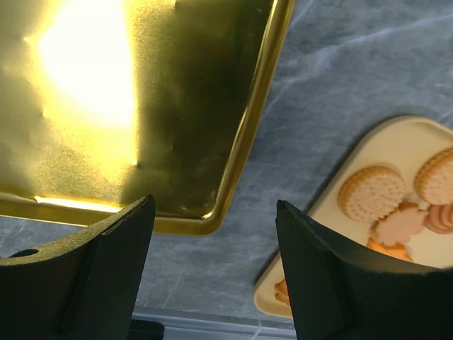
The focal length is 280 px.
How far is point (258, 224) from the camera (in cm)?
22.7
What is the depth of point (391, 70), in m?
0.171
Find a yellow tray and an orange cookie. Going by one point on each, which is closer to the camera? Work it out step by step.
Yellow tray: pixel (132, 99), depth ~ 16.3 cm
Orange cookie: pixel (373, 191), depth ~ 20.2 cm
Comparison: 16.3 < 20.2
Answer: yellow tray
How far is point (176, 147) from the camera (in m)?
0.182
